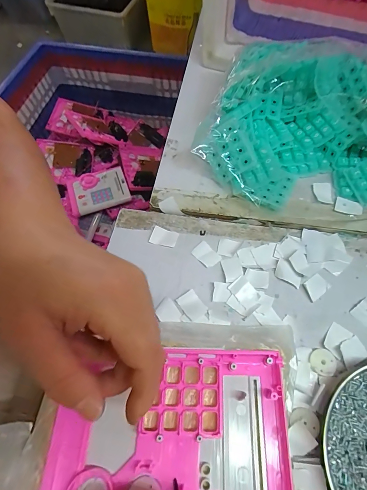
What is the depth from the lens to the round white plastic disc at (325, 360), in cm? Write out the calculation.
Edges: (309, 362), (337, 362)
Actual span across the line of sight ≈ 2.6 cm
Span in pixels = 337 - 309 = 28 px
Focal length ≈ 290 px
Distance from the camera = focal length × actual span / span in pixels = 290 × 2.6 / 28 = 26.9 cm
